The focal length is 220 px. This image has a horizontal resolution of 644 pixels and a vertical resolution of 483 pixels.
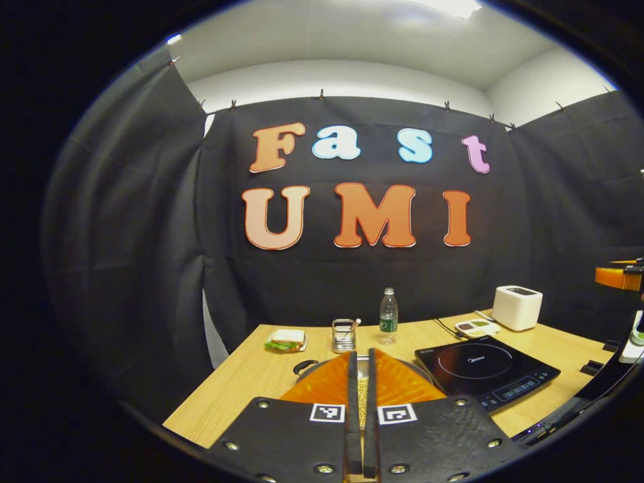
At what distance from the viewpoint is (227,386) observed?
1.231ft

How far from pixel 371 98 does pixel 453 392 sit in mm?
1382

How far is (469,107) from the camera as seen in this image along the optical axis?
89.9 centimetres

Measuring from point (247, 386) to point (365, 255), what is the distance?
73.2 cm

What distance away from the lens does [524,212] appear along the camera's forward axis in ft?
2.57

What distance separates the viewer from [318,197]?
0.92 meters

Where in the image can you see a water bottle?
[388,315]

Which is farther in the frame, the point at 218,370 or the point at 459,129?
the point at 459,129

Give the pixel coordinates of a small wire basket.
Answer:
(344, 334)

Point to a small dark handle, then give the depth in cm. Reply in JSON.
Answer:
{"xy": [302, 366], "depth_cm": 49.7}

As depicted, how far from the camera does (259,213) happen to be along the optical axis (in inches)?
37.23

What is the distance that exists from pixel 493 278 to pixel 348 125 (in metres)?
1.16

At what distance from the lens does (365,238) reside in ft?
3.02

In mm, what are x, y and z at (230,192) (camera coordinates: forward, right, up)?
(956, -453, 268)

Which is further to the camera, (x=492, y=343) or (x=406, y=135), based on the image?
(x=406, y=135)

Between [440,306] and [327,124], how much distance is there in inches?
45.42

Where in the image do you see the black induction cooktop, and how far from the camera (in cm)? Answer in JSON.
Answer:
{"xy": [488, 368], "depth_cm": 29.5}

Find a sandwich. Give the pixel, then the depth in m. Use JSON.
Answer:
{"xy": [284, 340], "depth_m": 0.604}

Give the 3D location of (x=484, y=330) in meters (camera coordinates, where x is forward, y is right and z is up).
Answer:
(0.522, 0.546, -0.355)

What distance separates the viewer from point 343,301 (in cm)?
92.4

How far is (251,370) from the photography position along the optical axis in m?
0.47
